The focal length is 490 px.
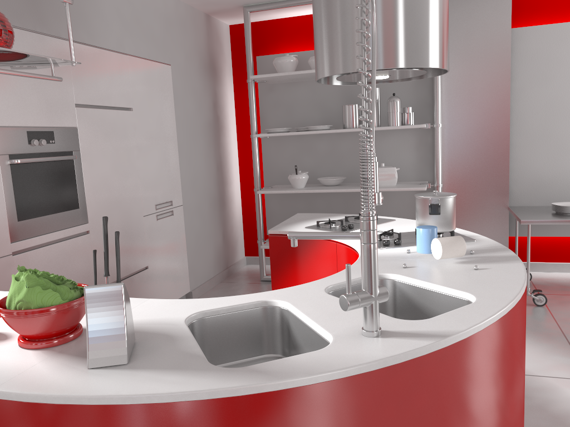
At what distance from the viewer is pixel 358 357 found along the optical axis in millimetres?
1107

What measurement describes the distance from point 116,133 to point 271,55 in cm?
204

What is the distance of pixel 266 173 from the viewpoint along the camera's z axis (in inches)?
198

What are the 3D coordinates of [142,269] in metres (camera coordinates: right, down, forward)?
(-1.06, 0.42, 3.69)

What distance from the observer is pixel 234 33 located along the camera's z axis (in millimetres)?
5211

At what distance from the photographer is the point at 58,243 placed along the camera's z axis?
9.38 ft

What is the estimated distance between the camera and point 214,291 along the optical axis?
15.2ft

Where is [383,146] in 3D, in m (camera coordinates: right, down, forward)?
(0.93, -0.63, 4.65)

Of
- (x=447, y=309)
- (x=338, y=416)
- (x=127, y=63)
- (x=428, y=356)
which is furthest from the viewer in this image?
(x=127, y=63)

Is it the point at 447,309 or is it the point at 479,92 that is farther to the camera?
the point at 479,92

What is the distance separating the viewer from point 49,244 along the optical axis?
2.81 metres

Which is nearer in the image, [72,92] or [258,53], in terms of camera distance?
[72,92]

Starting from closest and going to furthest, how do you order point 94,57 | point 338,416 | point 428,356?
point 338,416, point 428,356, point 94,57

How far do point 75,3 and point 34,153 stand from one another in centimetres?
101

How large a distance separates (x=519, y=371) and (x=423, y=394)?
0.55 metres

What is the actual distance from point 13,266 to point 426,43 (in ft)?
7.54

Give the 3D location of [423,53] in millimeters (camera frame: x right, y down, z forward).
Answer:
(602, -697, 2149)

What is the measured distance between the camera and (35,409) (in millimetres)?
1027

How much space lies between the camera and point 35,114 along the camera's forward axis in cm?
270

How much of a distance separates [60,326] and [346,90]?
153 inches

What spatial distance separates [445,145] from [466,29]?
39.2 inches

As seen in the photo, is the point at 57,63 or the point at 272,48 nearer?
the point at 57,63

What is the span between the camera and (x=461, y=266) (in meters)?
1.80
